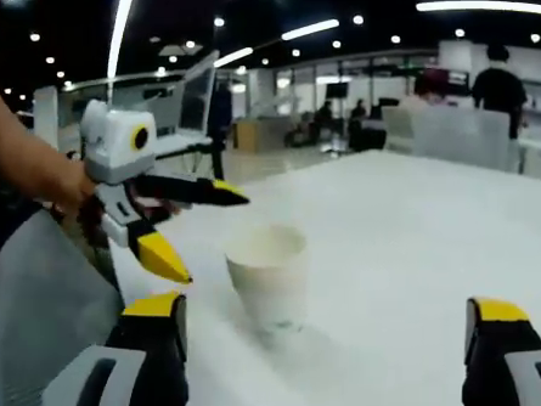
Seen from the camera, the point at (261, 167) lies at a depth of 4.46m.
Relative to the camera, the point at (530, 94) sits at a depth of 2.39m.
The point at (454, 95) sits 2.24m from the camera.
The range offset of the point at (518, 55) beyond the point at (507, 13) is 0.44m.
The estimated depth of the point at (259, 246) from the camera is 0.24m.
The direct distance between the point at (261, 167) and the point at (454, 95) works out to 3.21m.
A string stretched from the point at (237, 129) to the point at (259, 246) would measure 5.68m.
